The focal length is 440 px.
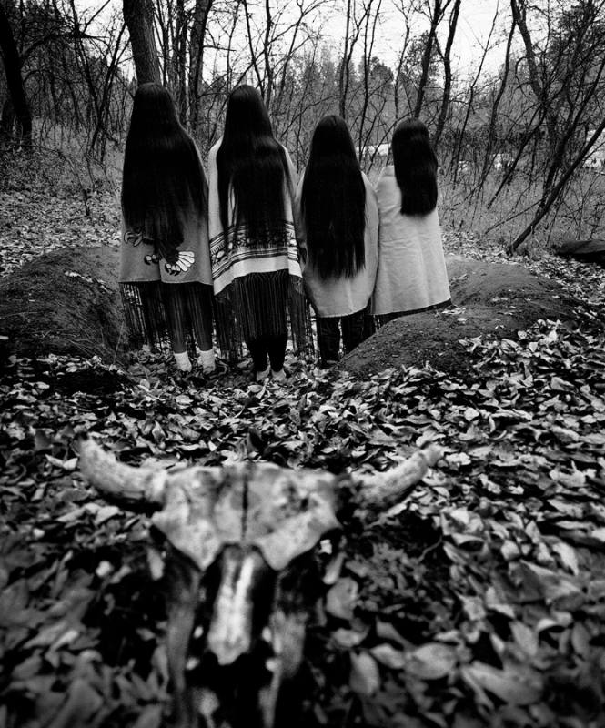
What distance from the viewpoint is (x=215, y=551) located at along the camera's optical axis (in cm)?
115

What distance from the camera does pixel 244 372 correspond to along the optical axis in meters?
4.71

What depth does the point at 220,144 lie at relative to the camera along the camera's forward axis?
3.87m

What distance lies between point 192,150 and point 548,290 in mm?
4082

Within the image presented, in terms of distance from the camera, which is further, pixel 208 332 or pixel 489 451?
pixel 208 332

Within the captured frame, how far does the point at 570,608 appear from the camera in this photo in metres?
1.49

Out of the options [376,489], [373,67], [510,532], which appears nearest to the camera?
[376,489]

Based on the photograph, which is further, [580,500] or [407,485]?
[580,500]

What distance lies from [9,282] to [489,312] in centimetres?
490

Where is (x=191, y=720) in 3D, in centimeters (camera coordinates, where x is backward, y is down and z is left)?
(-99, 79, 25)

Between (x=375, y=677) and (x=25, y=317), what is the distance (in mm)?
3831

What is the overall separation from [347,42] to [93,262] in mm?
10755

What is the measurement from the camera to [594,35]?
7754mm

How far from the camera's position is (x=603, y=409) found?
9.46 feet

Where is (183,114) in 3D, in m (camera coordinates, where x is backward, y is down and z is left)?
(-10.77, -6.06, 2.89)

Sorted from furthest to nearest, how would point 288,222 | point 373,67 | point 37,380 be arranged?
point 373,67 > point 288,222 > point 37,380

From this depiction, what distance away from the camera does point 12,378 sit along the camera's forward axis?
299 centimetres

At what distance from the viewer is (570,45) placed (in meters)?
8.65

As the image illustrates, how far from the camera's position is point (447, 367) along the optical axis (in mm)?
3477

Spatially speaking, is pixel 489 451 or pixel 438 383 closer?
pixel 489 451

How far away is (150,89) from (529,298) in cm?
416

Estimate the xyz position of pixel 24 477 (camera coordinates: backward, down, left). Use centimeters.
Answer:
(-209, 53, 131)

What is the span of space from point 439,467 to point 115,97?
56.8ft
